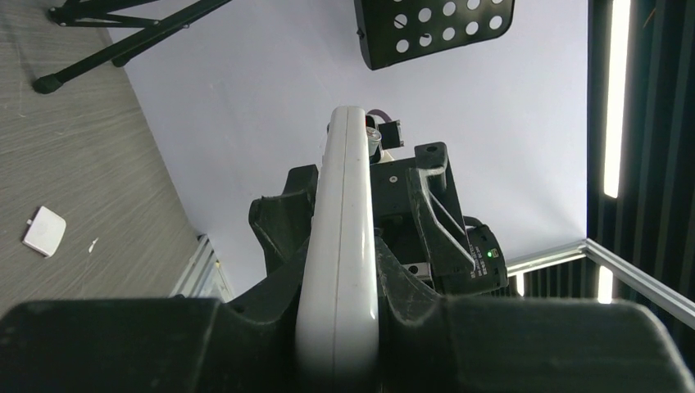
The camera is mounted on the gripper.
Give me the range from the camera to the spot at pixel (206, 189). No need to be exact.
Approximately 77 cm.

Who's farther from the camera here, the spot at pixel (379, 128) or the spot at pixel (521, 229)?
The spot at pixel (521, 229), it's more distant.

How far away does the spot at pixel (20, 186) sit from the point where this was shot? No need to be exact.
Close to 37 cm.

